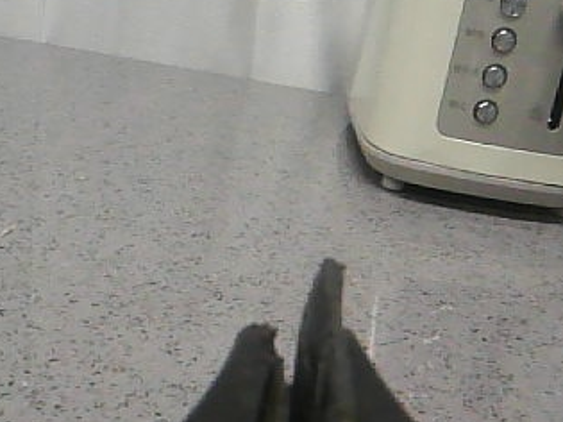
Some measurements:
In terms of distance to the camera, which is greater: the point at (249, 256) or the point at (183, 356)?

The point at (249, 256).

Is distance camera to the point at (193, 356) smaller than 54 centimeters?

Yep.

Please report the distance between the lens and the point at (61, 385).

28.9 centimeters.

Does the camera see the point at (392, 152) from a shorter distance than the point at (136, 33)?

Yep.

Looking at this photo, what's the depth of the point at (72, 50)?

75.3 centimeters.

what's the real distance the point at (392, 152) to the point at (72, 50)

35.8 centimeters.

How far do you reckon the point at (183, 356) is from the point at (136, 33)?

49.2 centimeters.

